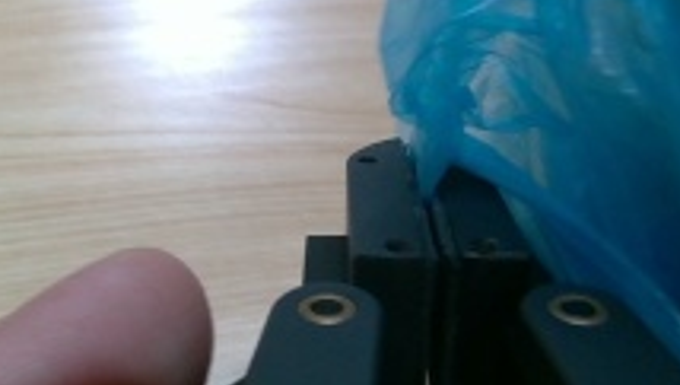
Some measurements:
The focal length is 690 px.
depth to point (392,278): 8.0 cm
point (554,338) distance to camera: 6.8 cm
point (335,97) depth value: 23.5 cm
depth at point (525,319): 7.2 cm
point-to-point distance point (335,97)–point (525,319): 17.0 cm
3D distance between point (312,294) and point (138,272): 1.8 cm
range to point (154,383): 6.6 cm
